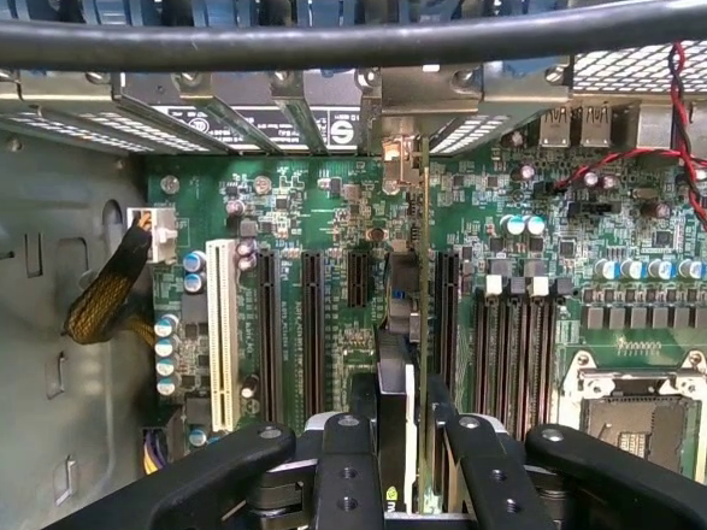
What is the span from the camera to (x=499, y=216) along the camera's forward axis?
218mm

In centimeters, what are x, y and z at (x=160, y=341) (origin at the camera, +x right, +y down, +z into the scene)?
(-8.8, 3.5, 21.7)

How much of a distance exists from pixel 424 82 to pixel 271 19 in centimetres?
3.5

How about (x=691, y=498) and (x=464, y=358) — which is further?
(x=464, y=358)

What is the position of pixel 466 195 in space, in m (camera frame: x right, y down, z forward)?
(0.052, -0.032, 0.217)

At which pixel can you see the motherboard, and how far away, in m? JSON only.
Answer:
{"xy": [316, 210], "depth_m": 0.218}

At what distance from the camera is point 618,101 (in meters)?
0.18

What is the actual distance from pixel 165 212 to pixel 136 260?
50mm

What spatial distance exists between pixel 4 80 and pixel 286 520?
111mm

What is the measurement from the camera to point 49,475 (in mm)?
161

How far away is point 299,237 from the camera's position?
21.9 cm

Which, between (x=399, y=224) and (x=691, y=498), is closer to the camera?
(x=691, y=498)

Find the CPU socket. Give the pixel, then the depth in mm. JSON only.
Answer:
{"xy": [634, 416], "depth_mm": 226}

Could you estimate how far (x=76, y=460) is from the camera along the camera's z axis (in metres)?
0.18

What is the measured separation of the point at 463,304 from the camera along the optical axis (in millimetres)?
222

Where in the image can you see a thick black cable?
[340,41]

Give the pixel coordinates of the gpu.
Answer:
[401, 331]

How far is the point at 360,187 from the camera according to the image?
0.712 ft

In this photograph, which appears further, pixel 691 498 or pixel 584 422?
pixel 584 422

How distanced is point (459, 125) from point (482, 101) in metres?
0.03

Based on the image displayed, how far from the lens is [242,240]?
0.714ft
